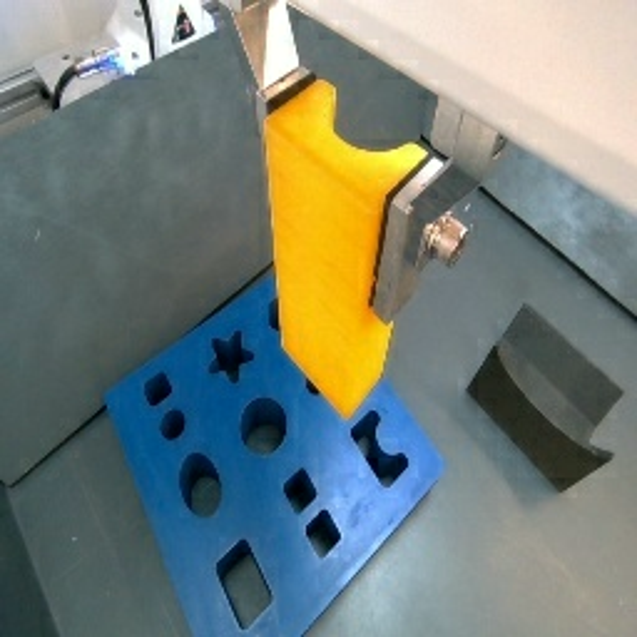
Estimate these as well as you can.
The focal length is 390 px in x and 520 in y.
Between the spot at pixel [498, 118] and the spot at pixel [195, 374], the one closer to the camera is the spot at pixel [498, 118].
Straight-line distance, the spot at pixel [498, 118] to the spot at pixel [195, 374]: 0.348 metres.
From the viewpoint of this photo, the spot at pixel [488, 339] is 0.476 metres away.
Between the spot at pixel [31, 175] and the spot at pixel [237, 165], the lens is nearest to the spot at pixel [31, 175].
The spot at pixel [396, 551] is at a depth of 0.365 metres.
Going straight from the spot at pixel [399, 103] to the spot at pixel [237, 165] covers 0.284 metres.
